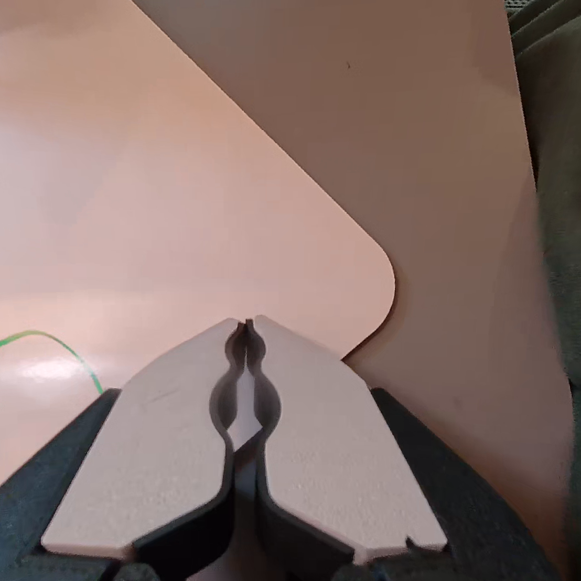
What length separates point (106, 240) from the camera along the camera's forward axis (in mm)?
157

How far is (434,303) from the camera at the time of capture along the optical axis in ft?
0.499

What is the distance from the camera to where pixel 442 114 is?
17.3 cm

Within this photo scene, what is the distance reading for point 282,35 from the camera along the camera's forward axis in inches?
7.23

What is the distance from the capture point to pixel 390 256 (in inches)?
6.18

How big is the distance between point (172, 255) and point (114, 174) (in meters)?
0.041

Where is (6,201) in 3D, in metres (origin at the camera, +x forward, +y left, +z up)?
(0.162, 0.113, 0.034)

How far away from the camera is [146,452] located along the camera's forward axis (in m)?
0.073

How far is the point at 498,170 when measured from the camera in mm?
167

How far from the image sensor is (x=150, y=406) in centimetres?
8.5

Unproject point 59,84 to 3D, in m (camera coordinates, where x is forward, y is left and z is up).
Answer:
(0.177, 0.095, 0.082)

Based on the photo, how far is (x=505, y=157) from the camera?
0.169 m

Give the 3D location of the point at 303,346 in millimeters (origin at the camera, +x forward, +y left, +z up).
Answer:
(111, -3, -16)
